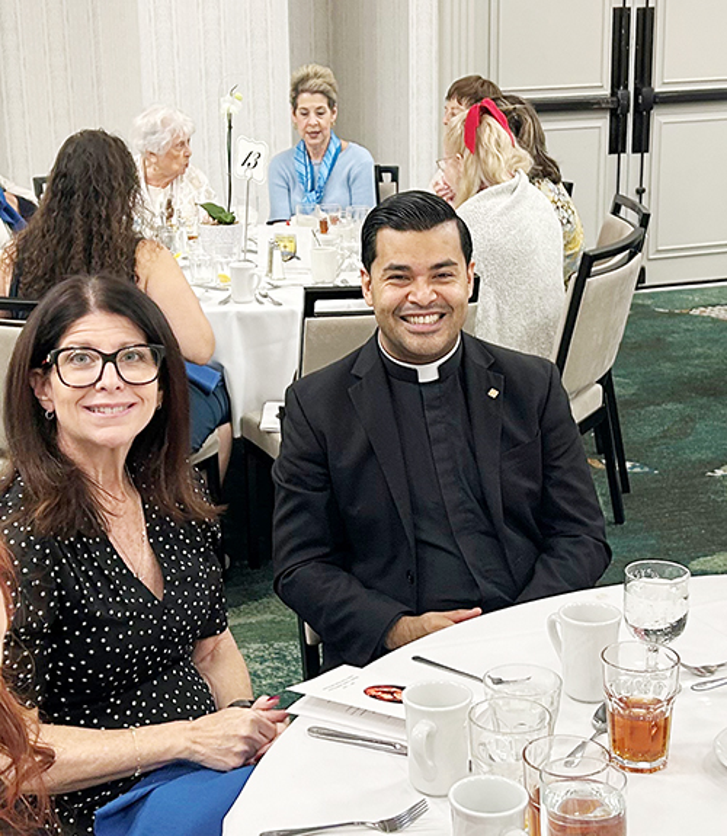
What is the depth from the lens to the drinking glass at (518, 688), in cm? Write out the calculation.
Edge pixels: (484, 674), (558, 715)
Physical size parallel to the image plane ≈ 9.8 cm
Size in pixels = sqrt((558 - 484)^2 + (715 - 674)^2) = 85 px
Focal length ≈ 1210 px
Depth = focal length * physical size / size in pixels = 1210 * 9.8 / 85 = 139.5 cm
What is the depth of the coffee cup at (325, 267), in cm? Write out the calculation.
Edge pixels: (325, 246), (325, 284)
Physical size parallel to the image plane ≈ 13.1 cm
Size in pixels = 284 - 246 = 38 px
Depth = focal length * physical size / size in pixels = 1210 * 13.1 / 38 = 417.1 cm
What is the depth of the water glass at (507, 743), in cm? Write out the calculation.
Edge pixels: (518, 697), (518, 783)
Physical size parallel to the image plane ≈ 9.2 cm
Size in pixels = 783 - 697 = 86 px
Depth = focal length * physical size / size in pixels = 1210 * 9.2 / 86 = 129.4 cm
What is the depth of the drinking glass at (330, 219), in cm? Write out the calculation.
Edge pixels: (328, 203), (328, 233)
Physical size parallel to the image plane ≈ 11.5 cm
Size in pixels = 233 - 203 = 30 px
Depth = focal length * physical size / size in pixels = 1210 * 11.5 / 30 = 463.8 cm
